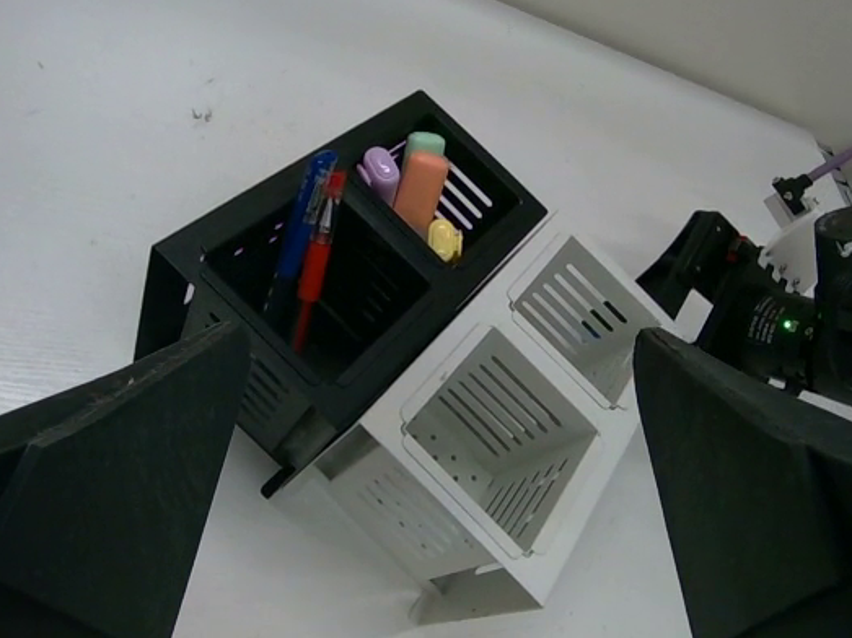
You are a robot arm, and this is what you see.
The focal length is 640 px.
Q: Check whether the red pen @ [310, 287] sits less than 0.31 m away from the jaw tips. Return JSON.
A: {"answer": true}
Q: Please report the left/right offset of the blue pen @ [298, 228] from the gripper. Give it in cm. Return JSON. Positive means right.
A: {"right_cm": -7.1}
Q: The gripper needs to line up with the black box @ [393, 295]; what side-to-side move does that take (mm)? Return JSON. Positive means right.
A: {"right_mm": -29}
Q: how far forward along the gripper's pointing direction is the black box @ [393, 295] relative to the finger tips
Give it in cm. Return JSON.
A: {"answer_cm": 11.3}
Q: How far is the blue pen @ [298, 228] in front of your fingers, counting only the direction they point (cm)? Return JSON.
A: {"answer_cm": 11.9}
